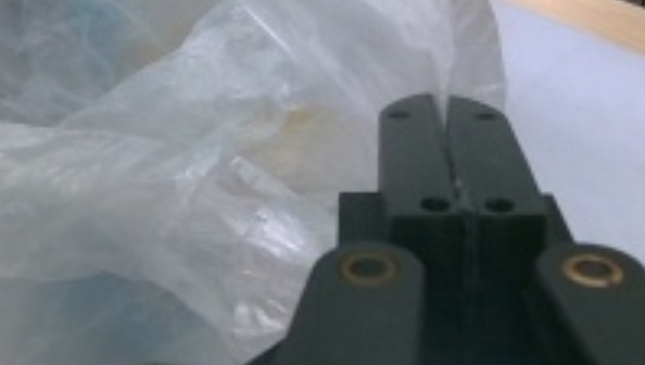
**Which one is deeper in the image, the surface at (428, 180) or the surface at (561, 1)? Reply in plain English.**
That's the surface at (561, 1).

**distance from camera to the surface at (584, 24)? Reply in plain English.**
It's 44.5 centimetres away.

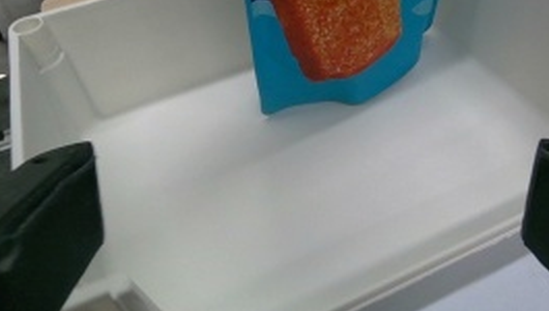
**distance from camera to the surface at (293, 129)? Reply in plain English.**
It's 29.3 centimetres away.

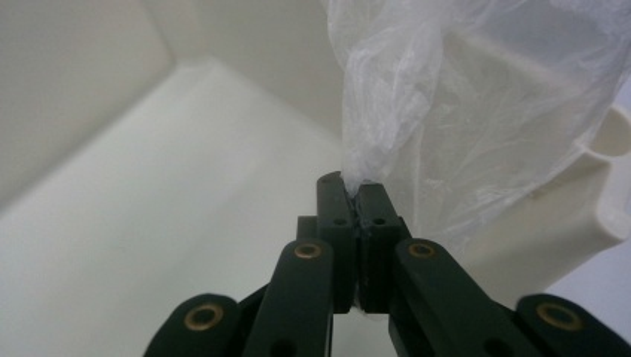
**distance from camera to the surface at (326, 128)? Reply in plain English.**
It's 16.3 centimetres away.

